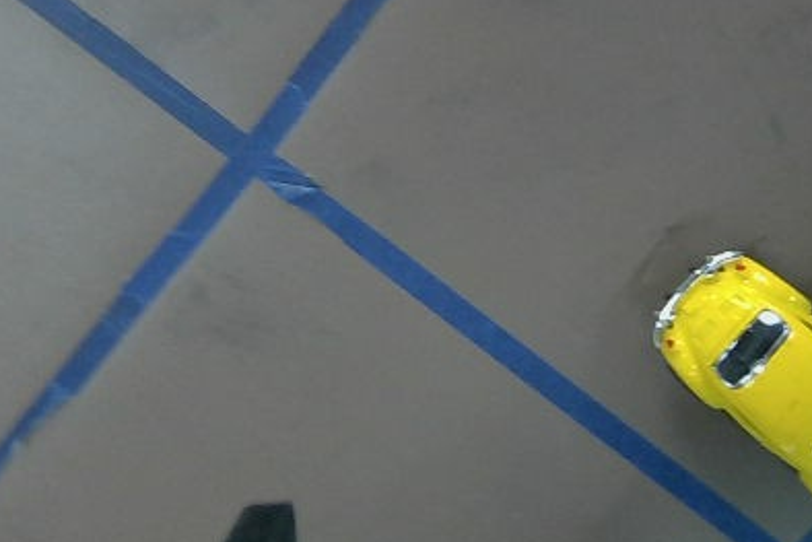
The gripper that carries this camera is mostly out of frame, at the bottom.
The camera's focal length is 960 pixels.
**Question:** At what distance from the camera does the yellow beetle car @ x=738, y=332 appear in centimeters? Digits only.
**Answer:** 29.7

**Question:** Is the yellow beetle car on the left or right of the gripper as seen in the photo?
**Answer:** right

